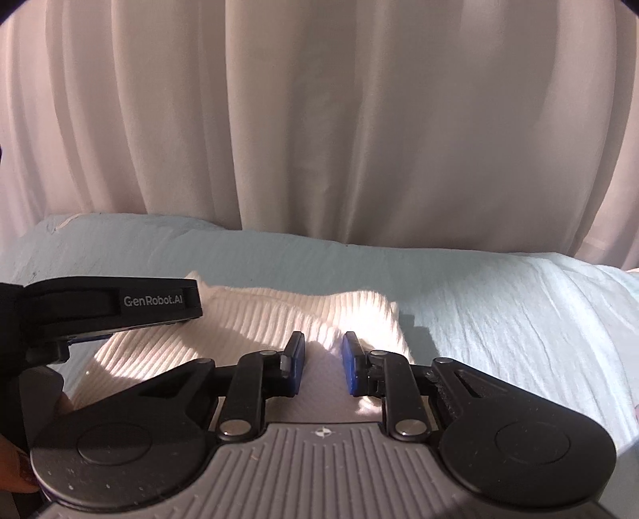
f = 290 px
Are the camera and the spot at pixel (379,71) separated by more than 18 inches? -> No
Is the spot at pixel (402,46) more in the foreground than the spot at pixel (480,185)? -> Yes
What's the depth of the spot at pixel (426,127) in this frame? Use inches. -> Looking through the camera, the spot at pixel (426,127) is about 12 inches away.
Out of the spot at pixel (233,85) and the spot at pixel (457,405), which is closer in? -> In the depth comparison of the spot at pixel (233,85) and the spot at pixel (457,405), the closer one is the spot at pixel (457,405).
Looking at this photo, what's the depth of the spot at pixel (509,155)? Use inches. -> Measured from the camera, the spot at pixel (509,155) is 11 inches away.
